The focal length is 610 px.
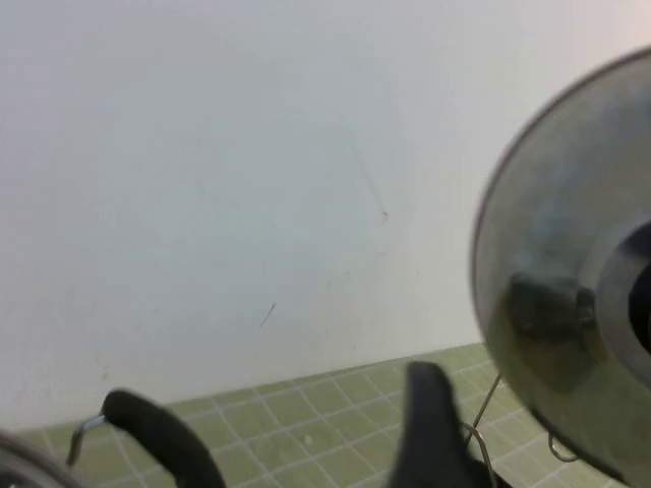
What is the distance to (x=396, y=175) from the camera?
63.5 centimetres

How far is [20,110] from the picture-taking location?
1.223 feet

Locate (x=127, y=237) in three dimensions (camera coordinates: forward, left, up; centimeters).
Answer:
(46.6, 14.7, 1.1)

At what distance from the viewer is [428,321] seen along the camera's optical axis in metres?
0.811

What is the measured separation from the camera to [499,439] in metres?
0.706

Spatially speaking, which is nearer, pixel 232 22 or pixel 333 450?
pixel 232 22

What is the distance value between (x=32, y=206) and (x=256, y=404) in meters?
0.319

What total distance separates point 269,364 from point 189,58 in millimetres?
343

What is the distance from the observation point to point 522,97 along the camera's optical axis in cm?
70.7

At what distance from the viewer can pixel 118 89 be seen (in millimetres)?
408

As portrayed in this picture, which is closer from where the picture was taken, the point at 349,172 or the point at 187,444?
the point at 187,444

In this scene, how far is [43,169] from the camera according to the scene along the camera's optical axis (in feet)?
1.311

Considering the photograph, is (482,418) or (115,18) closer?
(115,18)

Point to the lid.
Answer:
(570, 336)

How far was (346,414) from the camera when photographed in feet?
2.176

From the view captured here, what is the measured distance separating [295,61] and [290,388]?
0.357 m

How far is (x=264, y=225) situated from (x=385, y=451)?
0.862 ft

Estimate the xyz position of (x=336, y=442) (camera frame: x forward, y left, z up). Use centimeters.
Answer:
(61.3, -1.4, -19.0)
